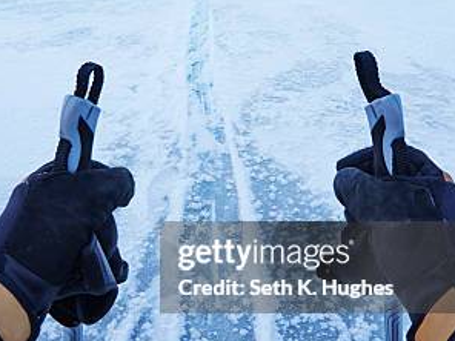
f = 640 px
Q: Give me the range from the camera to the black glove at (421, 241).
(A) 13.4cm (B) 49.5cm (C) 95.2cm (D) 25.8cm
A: (B) 49.5cm
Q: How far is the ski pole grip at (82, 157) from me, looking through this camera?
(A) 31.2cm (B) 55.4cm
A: (B) 55.4cm
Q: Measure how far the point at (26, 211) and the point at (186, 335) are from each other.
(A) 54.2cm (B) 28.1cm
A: (B) 28.1cm
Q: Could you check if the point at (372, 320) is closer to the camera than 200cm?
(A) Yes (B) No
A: (A) Yes
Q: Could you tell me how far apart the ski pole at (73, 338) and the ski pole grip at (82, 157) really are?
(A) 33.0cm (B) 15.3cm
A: (B) 15.3cm
